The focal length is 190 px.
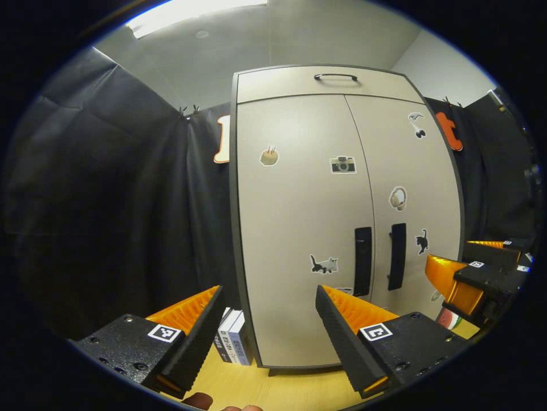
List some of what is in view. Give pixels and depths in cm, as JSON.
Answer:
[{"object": "dark vertical handle", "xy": [363, 261], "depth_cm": 25.5}, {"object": "top drawer handle", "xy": [336, 76], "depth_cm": 33.2}, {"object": "pale shoe cabinet", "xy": [299, 217], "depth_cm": 31.6}]

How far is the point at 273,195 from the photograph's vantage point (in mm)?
326

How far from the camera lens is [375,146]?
0.993 ft

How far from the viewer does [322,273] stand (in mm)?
304

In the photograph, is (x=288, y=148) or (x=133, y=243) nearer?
(x=288, y=148)

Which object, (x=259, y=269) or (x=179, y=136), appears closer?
(x=259, y=269)

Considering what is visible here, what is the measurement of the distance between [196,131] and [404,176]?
1001 mm

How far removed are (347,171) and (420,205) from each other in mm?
172

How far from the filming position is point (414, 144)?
0.284 meters

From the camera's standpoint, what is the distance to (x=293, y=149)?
32.6cm

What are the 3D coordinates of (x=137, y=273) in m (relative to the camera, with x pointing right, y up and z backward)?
(-0.473, -0.265, -0.463)

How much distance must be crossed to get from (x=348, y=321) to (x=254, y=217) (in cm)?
26.9

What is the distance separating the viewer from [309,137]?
0.322m

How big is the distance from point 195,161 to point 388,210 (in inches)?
35.06

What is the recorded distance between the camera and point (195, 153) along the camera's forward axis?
87.2cm

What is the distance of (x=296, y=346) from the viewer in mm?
309

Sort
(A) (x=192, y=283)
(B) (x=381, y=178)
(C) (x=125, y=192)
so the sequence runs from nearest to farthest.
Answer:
1. (B) (x=381, y=178)
2. (C) (x=125, y=192)
3. (A) (x=192, y=283)

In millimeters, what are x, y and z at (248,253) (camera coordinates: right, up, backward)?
(-46, -101, -329)
